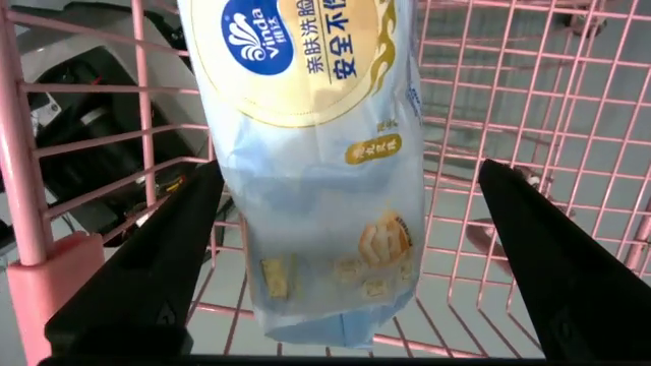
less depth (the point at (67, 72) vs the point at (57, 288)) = the point at (57, 288)
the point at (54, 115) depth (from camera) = 69.5 cm
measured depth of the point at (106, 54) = 63.2 cm
